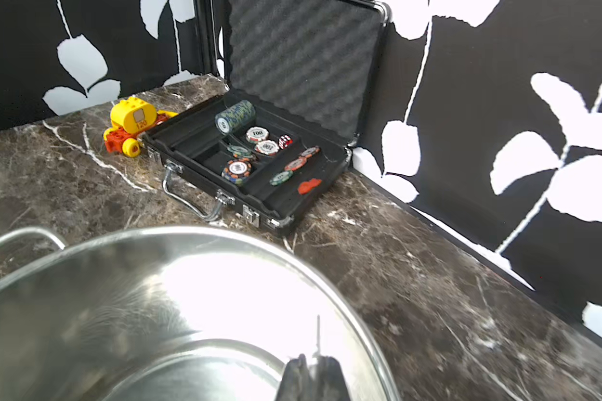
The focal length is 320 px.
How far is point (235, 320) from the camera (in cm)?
27.0
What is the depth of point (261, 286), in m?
0.248
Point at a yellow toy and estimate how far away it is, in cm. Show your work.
Position in the image: (134, 114)
Opposite edges: (126, 155), (147, 103)
Apparent size = √((147 - 126)² + (155 - 103)²) = 56 px
True size ≈ 8.8 cm
Depth = focal length · true size / apparent size = 320 · 8.8 / 56 = 50.3 cm
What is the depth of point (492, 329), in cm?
38.5
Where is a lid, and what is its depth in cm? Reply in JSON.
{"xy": [300, 34], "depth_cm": 51.8}
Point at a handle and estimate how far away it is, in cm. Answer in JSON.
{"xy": [172, 168], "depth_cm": 48.3}
